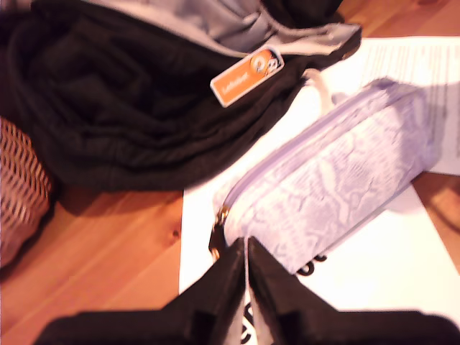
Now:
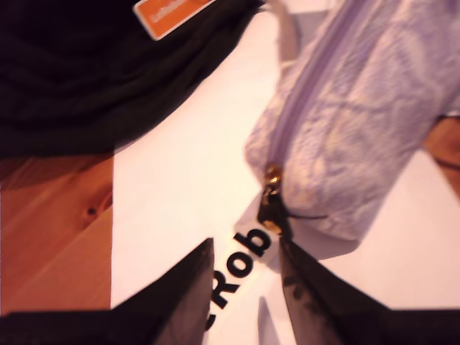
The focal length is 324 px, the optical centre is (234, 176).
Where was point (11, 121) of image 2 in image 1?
[126, 165]
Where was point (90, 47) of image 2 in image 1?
[176, 111]
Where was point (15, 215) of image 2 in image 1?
[119, 233]
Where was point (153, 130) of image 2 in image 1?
[221, 175]
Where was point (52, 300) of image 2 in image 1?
[147, 296]
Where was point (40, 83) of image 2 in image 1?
[147, 140]
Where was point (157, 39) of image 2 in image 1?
[225, 106]
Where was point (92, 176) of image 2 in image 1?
[175, 207]
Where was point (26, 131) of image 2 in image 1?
[135, 173]
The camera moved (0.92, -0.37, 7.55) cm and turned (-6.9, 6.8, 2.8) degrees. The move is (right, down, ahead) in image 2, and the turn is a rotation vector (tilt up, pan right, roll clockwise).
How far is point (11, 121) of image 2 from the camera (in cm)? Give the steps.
Same point in image 1: (126, 165)
Lens distortion: small
With the camera's turn undone = (126, 165) rotated by (6.9, -6.8, -2.8) degrees = (78, 131)
Parallax in x = 78 - 11 = 67 px
Pixels from centre = 78 - 234 = -156 px
Depth = (focal length * move right - pixels from centre * move ahead) / parallax = (324 * 0.92 - (-156) * 7.55) / 67 = (298.08 - (-1177.8)) / 67 = 1475.88 / 67 = 22.0 cm
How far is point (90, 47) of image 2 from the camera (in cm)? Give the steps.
Same point in image 1: (176, 111)
Lens distortion: small
With the camera's turn undone = (176, 111) rotated by (6.9, -6.8, -2.8) degrees = (128, 71)
Parallax in x = 128 - 90 = 38 px
Pixels from centre = 128 - 234 = -106 px
Depth = (focal length * move right - pixels from centre * move ahead) / parallax = (324 * 0.92 - (-106) * 7.55) / 38 = (298.08 - (-800.3)) / 38 = 1098.38 / 38 = 28.9 cm
